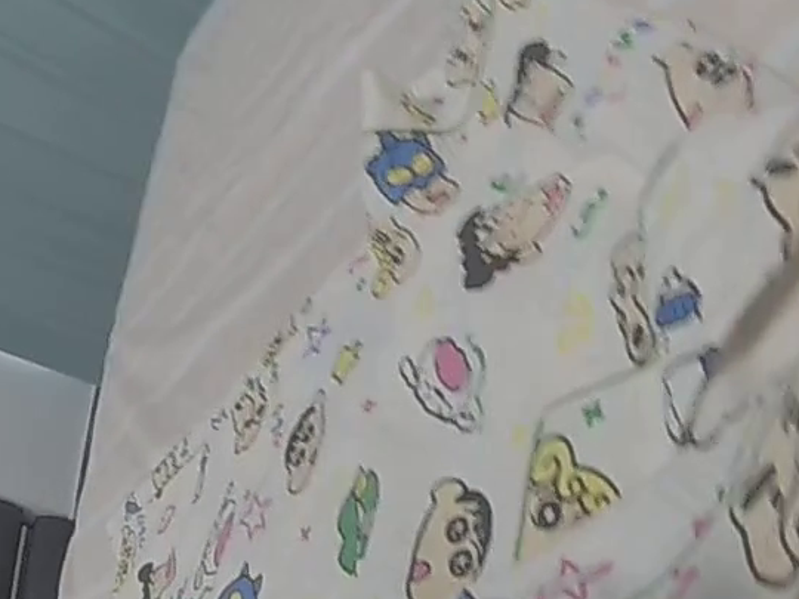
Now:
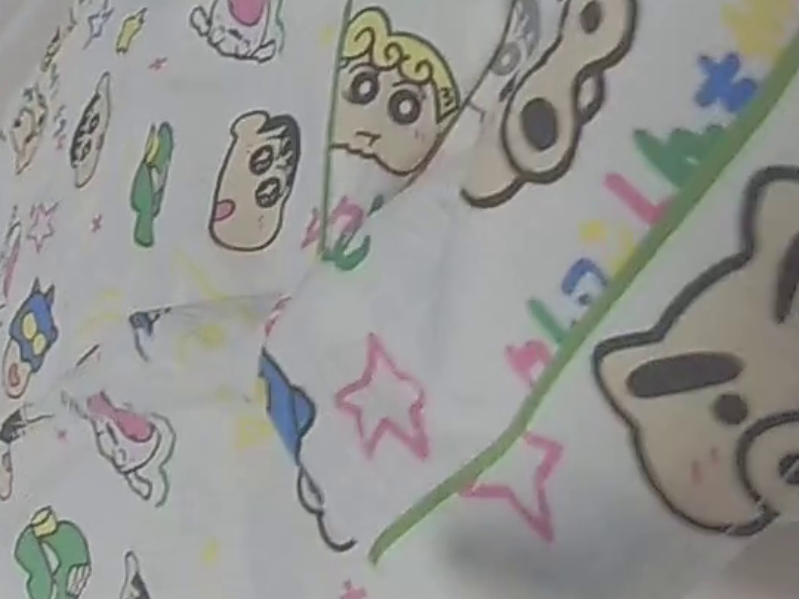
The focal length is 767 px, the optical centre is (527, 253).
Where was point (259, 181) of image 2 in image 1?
[453, 549]
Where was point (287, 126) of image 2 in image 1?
[481, 504]
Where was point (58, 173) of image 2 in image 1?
[273, 470]
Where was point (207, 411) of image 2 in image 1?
out of view
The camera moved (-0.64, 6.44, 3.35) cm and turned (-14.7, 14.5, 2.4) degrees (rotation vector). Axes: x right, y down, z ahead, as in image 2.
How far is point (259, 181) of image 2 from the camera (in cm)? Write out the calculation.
Same point in image 1: (453, 549)
Lens distortion: too large to triangulate
Estimated depth ≈ 24.1 cm
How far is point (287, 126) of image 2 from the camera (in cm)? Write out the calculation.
Same point in image 1: (481, 504)
Lens distortion: too large to triangulate
Estimated depth ≈ 24.0 cm
